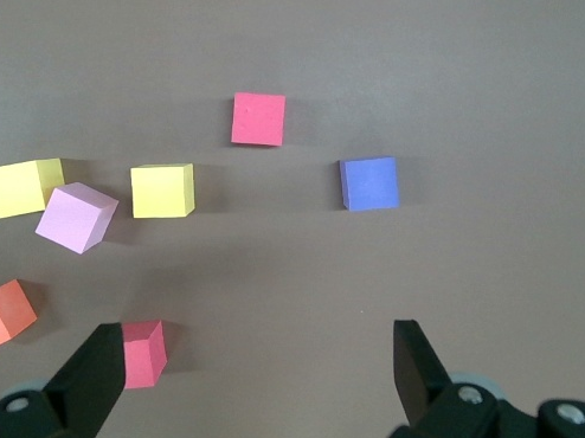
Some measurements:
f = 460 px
Prompt: How much left-right adjustment before the fingers are lined up with the yellow block @ 161,187? No need to be exact. Spell it out.
Response: Left by fourteen centimetres

Prompt: Teleop check — nudging the hand 30 centimetres forward, would it still be short of the yellow block @ 161,187? (Y/N)
Response: Y

Prompt: gripper has to go left to reach the pink block @ 77,214? (Y/N)
Response: Y

Prompt: Determine the axial distance between the fingertips and the pink block @ 77,214. No need to be exact. Spell it out.
Response: Thirty-seven centimetres

